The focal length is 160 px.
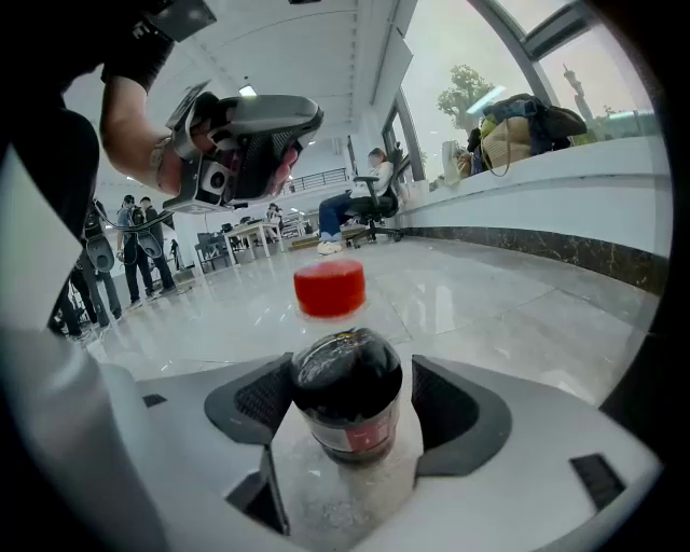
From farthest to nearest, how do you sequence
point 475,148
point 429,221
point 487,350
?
point 429,221
point 475,148
point 487,350

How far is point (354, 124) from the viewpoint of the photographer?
9.488 ft

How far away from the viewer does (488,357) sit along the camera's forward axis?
15.7 cm

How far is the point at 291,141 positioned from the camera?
0.123 metres

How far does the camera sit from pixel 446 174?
0.837 meters

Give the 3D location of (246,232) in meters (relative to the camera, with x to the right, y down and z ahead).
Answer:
(-2.173, -0.937, 3.092)

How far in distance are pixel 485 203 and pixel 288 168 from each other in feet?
3.240

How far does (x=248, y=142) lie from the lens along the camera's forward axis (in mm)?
118

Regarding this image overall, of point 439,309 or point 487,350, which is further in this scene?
point 439,309

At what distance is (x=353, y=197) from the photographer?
4.781ft

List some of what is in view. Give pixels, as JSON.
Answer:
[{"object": "pale floor", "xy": [516, 303]}]

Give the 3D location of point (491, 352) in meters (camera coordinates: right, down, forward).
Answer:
(0.189, 0.101, 0.163)

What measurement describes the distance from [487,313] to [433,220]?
4.152ft

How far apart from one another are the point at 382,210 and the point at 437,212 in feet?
1.760

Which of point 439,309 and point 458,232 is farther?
point 458,232

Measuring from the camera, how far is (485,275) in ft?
1.313

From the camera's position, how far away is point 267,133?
0.375 ft

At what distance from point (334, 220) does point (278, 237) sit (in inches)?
113.05
